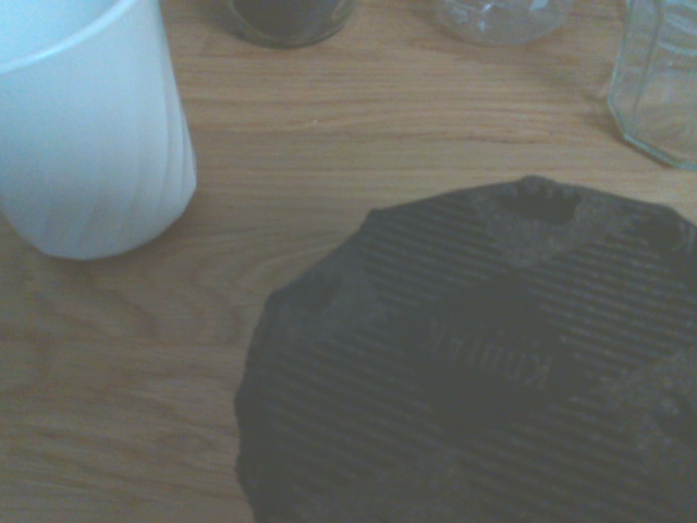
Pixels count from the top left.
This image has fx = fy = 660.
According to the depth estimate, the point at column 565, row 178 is 10.8 in from the camera.
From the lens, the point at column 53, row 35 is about 10.0 in away.
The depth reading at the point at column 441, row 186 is 10.9 in.
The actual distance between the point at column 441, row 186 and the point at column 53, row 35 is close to 6.4 in.
